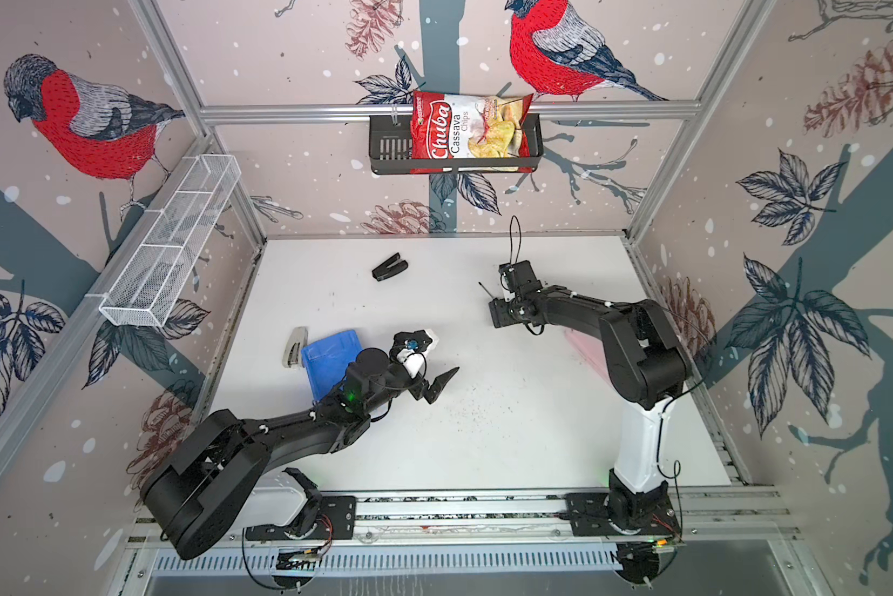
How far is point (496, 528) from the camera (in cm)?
73.7
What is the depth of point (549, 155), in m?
1.075
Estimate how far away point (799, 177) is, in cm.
69.9
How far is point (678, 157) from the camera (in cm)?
103.4
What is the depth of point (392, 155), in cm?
94.6
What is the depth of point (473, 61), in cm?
89.6
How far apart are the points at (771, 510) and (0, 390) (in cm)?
130.5
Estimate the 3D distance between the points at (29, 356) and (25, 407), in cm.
8.3
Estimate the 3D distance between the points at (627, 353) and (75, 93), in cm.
94.8
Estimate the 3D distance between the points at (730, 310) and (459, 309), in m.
0.613
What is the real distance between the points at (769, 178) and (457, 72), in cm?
67.6
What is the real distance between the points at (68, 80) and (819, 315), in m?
1.312
